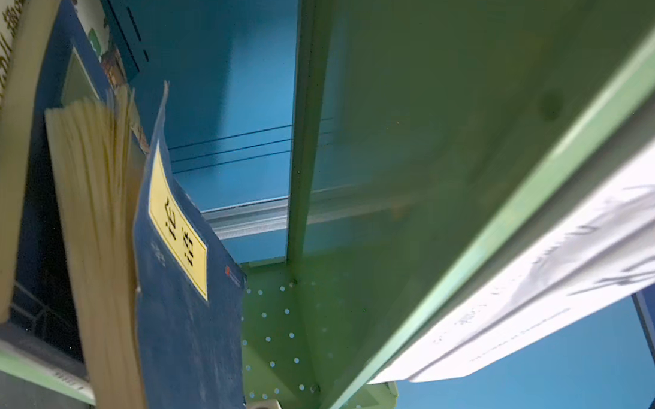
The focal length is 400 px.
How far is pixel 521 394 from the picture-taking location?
2.538 feet

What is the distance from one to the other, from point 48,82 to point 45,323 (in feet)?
0.269

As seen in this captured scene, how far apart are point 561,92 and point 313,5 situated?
20.1 cm

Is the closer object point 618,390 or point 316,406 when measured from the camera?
point 316,406

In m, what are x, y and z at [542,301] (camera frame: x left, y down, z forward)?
(-0.069, 0.031, 0.155)

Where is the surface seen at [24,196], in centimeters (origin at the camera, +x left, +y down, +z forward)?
(8.7, -0.3, 10.0)

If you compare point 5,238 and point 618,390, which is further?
point 618,390

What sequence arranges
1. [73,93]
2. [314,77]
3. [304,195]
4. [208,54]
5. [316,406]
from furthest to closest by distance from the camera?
[316,406]
[304,195]
[208,54]
[314,77]
[73,93]

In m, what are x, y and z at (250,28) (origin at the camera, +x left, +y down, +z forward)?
(0.067, -0.137, 0.347)

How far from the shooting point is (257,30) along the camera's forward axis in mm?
352

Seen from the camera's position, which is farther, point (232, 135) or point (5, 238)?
point (232, 135)

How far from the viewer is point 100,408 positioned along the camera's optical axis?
0.075m

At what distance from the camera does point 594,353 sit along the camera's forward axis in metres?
0.817

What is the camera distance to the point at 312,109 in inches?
12.22

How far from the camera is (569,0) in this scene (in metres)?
0.083

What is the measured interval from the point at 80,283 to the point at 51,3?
4.81 inches

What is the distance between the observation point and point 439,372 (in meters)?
0.262

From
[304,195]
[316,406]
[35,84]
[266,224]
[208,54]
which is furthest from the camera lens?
[266,224]

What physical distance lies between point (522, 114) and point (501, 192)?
1.6 cm

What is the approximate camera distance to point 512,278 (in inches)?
5.55

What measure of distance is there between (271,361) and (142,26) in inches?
14.53

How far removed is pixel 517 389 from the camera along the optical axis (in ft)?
2.543

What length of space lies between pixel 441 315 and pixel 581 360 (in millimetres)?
785
